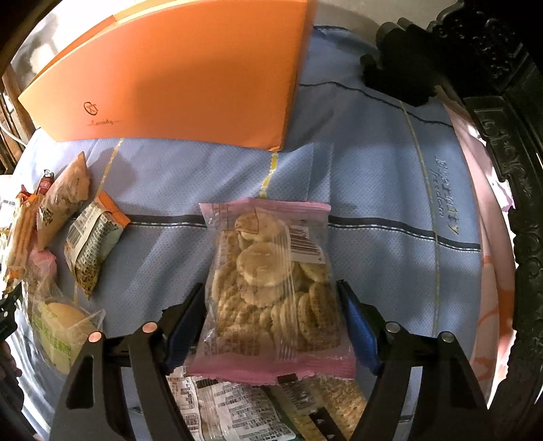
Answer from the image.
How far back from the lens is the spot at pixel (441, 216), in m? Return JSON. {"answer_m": 0.152}
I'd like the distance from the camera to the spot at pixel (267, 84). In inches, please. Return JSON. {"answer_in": 3.7}
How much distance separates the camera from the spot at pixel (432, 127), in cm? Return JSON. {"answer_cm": 18.8}
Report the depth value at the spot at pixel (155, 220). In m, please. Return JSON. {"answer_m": 0.134}
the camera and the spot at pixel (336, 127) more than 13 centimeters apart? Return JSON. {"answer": true}
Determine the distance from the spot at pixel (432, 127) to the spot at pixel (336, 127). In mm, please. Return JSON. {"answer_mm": 158}
